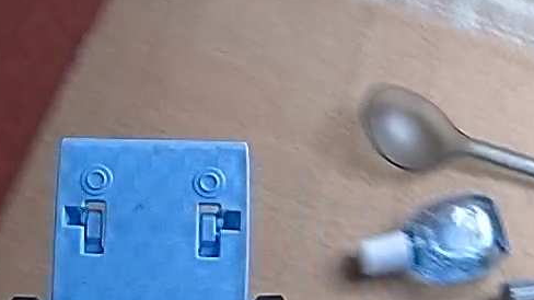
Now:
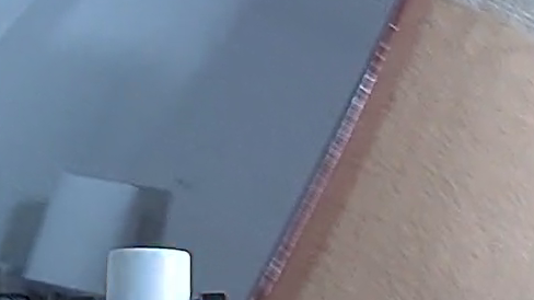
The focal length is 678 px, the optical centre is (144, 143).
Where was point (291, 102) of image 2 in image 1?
out of view
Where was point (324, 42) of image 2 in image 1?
hidden
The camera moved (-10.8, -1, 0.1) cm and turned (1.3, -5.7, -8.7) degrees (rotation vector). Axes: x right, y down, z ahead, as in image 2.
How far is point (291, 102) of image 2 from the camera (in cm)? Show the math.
Match in image 1: out of view, so can't triangulate
Depth ≈ 30.0 cm
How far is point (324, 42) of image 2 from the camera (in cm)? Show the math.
Match in image 1: hidden, so can't triangulate
Depth ≈ 31.6 cm
